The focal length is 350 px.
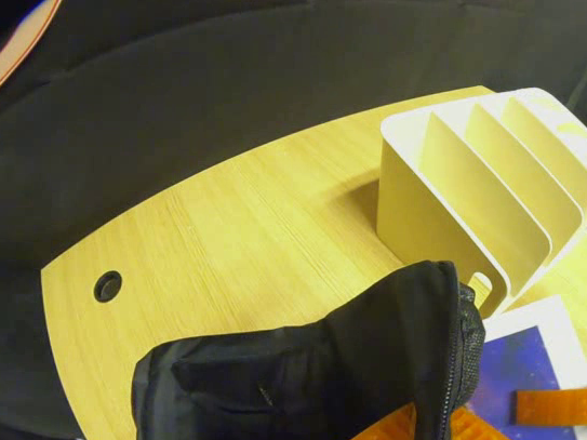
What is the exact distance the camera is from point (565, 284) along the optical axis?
14.42 inches

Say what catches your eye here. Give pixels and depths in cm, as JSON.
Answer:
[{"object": "desk", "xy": [226, 226], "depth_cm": 53.4}]

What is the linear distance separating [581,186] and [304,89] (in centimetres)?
49.6

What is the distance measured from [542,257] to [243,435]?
0.383 metres

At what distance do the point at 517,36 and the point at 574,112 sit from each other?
40.6cm

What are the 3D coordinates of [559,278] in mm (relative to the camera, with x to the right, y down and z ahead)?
(371, 86, 376)

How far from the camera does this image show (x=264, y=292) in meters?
0.438

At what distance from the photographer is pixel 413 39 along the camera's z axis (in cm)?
58.5

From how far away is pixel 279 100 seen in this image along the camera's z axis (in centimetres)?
59.8

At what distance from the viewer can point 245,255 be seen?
48.7 cm

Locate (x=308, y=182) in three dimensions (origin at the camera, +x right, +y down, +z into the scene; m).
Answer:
(0.023, -0.071, 0.577)

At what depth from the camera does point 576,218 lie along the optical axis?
1.033 feet

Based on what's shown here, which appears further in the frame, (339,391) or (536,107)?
(536,107)

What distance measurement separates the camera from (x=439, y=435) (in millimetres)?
85

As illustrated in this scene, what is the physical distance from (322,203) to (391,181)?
0.564 ft

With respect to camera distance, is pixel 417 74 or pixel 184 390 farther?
pixel 417 74

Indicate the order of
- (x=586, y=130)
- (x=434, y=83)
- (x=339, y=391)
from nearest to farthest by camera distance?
(x=339, y=391) < (x=586, y=130) < (x=434, y=83)

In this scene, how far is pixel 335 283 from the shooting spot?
43.0 cm
